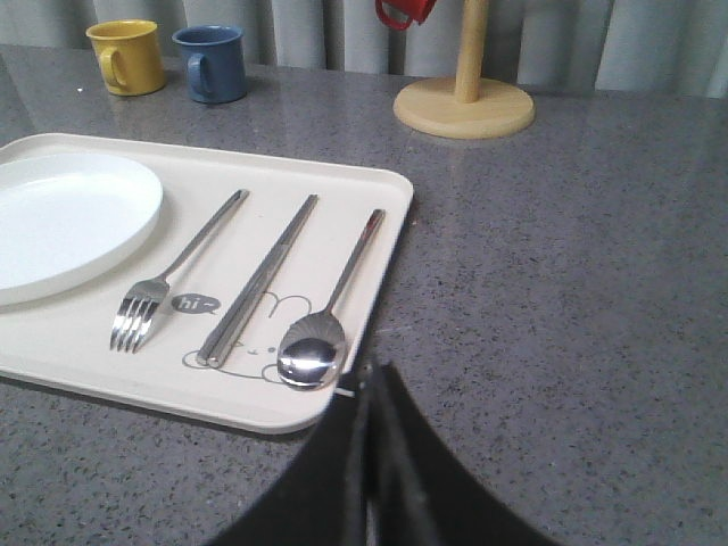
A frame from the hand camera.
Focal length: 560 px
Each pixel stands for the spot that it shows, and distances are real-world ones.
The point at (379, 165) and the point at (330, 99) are 0.17 m apart.
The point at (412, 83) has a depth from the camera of 0.67 m.
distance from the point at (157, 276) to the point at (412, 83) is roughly 0.43 m
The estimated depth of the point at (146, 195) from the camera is 0.44 m.
